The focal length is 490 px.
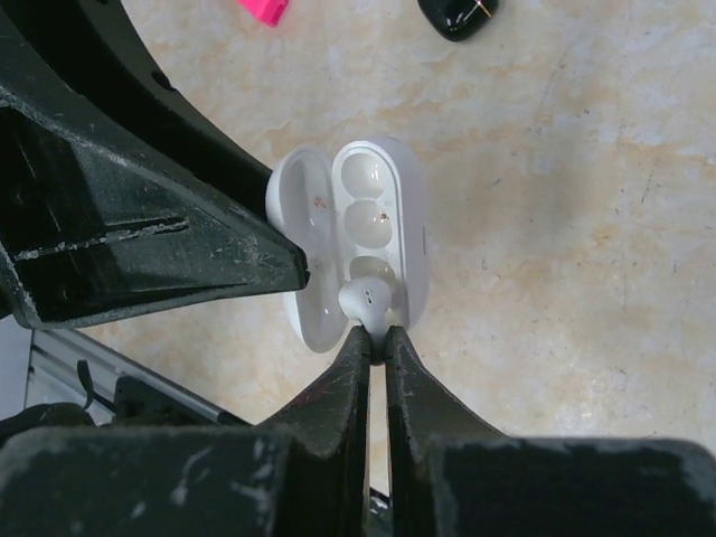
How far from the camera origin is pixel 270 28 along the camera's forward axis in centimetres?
41.6

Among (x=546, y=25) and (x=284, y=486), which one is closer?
(x=284, y=486)

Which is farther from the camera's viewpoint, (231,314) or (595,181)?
(231,314)

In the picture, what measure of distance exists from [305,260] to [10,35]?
0.094m

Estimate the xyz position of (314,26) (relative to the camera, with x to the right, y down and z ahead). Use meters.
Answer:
(-0.034, -0.193, 0.388)

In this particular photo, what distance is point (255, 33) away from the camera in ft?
1.400

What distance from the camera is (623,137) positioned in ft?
0.845

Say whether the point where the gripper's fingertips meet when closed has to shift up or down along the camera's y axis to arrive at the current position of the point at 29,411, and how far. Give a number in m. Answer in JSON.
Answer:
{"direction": "down", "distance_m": 0.087}

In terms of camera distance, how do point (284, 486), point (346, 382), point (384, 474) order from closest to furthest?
point (284, 486)
point (346, 382)
point (384, 474)

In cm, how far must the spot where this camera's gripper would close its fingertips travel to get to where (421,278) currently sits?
2.4

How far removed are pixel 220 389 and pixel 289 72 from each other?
0.285 m

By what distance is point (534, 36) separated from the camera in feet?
0.941

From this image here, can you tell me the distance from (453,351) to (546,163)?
133 millimetres

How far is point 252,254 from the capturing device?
13.7 cm

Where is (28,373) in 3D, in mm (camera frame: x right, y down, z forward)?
(-431, 138, 663)

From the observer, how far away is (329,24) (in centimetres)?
37.9

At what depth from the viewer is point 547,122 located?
0.282 m

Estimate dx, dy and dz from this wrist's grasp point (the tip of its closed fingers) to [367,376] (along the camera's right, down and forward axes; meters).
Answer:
(-0.006, 0.001, -0.046)

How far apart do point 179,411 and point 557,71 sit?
1.401 ft

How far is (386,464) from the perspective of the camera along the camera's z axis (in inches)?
13.65

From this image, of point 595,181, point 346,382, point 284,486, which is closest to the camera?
point 284,486

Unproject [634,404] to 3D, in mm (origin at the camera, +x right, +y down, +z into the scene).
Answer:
(153, 75, 253)

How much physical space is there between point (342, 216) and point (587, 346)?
0.192m

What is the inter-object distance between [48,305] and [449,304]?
22.9cm

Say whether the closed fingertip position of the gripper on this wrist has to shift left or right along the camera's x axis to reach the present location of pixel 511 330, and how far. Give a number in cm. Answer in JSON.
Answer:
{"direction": "right", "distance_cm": 8.8}

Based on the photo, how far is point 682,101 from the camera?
24.1 centimetres

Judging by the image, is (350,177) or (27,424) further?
(27,424)
